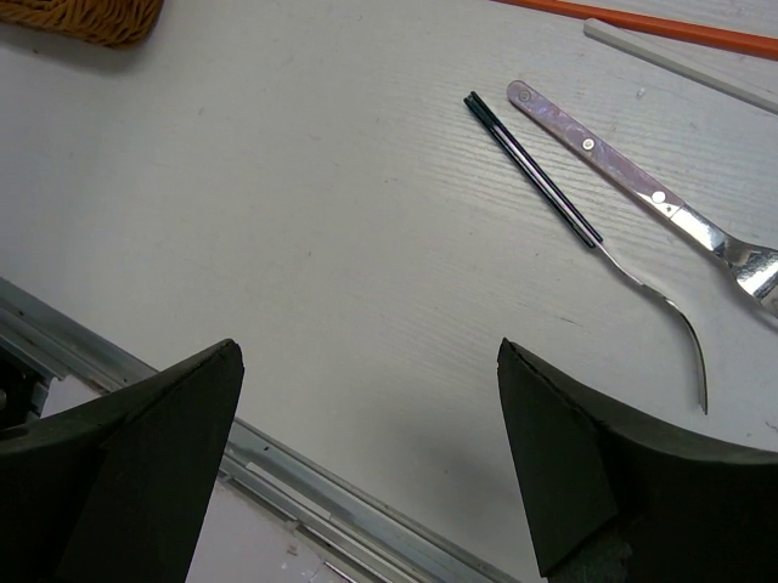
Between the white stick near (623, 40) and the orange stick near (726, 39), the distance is 1.9 inches.
